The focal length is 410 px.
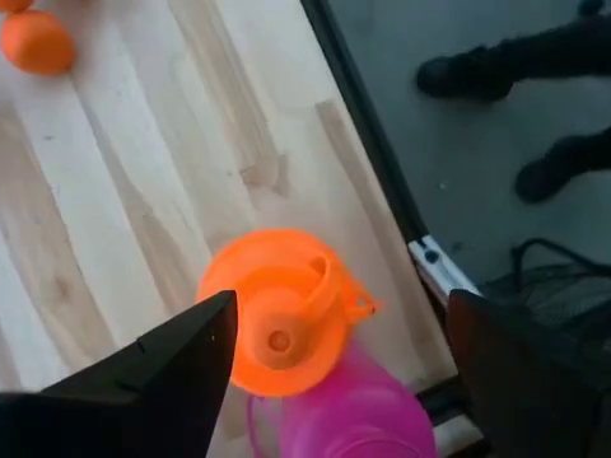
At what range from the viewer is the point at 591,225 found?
1138mm

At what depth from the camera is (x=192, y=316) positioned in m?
0.09

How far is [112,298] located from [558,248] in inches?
46.22

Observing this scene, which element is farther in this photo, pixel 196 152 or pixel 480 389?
pixel 196 152

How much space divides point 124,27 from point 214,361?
0.32m

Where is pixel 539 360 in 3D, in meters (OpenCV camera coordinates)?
(0.040, 0.023, 0.070)

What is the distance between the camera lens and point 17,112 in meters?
0.31

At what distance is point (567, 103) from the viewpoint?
1.15 meters

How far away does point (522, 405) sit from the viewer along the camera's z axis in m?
0.07

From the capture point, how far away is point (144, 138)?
12.31 inches

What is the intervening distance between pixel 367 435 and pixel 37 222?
0.28 meters

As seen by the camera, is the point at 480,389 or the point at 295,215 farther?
the point at 295,215

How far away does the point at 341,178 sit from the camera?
323mm

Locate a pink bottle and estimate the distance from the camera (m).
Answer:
[343, 417], 0.180 m

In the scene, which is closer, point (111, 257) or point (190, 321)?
point (190, 321)

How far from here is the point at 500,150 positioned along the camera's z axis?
1.14m

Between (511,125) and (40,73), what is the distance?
1153 millimetres

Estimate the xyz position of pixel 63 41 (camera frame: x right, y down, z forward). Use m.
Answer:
(-0.170, -0.132, 0.289)
